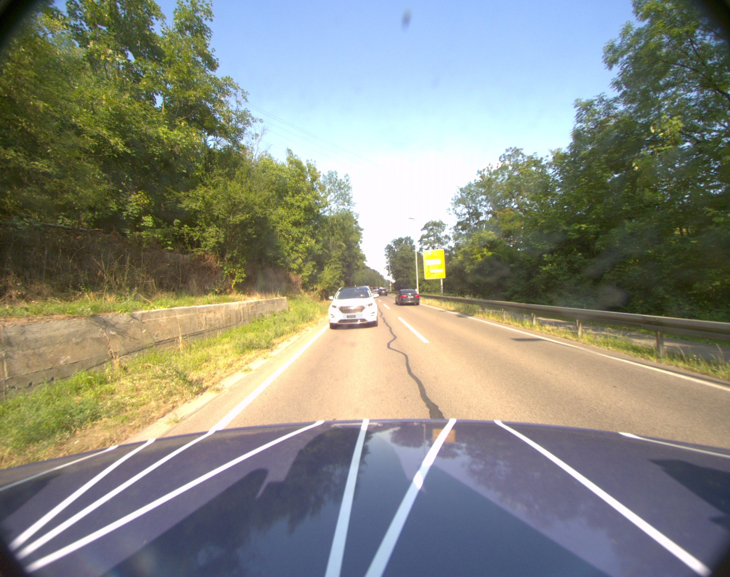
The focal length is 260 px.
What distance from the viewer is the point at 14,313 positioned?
488 centimetres

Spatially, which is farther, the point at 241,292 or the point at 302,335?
the point at 241,292

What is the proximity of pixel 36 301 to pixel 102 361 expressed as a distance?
8.35ft

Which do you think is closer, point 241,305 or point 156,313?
point 156,313

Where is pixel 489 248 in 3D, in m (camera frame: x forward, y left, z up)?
(20.72, -9.90, 3.50)

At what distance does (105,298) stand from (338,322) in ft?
21.2

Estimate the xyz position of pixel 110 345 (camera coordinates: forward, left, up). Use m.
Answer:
(4.77, 4.76, -1.02)

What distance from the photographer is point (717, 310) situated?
25.8 ft

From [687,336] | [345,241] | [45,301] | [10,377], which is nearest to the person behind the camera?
[10,377]

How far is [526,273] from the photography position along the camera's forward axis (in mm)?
14813

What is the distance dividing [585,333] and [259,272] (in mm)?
15315

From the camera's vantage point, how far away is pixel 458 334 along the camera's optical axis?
8537 mm

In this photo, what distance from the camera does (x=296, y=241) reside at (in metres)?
26.4

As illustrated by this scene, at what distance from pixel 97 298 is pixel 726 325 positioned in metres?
15.8

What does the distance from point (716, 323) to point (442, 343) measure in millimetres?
7006

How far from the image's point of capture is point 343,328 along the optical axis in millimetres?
10983

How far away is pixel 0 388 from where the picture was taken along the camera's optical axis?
10.9 feet

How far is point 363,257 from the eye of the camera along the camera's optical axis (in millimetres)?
37874

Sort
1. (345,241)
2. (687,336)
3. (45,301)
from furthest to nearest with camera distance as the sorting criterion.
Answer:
1. (345,241)
2. (45,301)
3. (687,336)

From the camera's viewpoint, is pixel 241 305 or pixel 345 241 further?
pixel 345 241

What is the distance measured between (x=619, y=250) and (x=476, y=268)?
32.8ft

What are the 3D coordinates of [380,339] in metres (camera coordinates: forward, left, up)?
(8.35, -0.47, -1.55)

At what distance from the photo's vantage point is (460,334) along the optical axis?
8.64m
